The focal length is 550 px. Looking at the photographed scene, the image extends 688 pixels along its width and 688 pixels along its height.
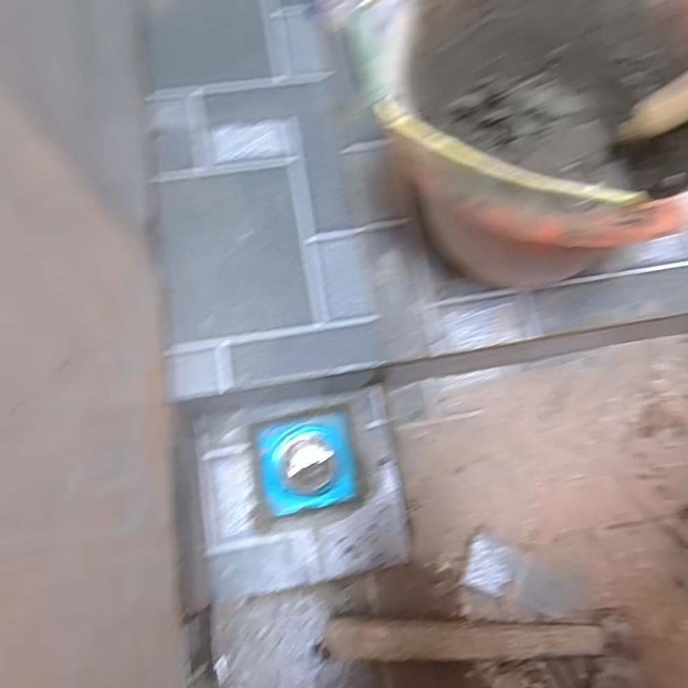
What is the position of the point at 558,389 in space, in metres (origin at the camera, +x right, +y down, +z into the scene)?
(0.245, 0.052, 0.601)

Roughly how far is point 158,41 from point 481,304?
0.500 metres

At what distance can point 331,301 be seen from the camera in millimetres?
577

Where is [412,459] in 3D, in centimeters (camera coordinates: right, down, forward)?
(7.7, 13.0, 59.7)

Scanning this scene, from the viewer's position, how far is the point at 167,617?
0.436 metres

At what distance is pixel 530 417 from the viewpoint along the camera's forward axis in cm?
59.6

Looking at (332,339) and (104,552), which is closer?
(104,552)

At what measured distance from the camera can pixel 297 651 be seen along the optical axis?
0.535m

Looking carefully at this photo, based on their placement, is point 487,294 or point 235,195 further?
point 235,195

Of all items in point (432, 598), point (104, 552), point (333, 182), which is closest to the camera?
point (104, 552)

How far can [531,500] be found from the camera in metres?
0.573

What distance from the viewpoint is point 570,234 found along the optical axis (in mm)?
371

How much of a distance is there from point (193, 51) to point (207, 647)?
66.9cm

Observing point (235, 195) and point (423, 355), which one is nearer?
point (423, 355)

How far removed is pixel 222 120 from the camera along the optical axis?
0.660 meters

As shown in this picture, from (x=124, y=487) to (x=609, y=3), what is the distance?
567 millimetres

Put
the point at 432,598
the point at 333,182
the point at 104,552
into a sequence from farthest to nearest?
the point at 333,182
the point at 432,598
the point at 104,552

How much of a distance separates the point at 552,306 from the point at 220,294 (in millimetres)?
342

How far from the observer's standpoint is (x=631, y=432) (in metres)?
0.590

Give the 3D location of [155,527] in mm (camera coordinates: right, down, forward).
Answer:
(-148, 147, 441)

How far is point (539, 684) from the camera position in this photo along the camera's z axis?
1.680 ft

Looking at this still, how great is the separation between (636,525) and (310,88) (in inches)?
24.20

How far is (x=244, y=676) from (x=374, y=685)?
0.129 metres
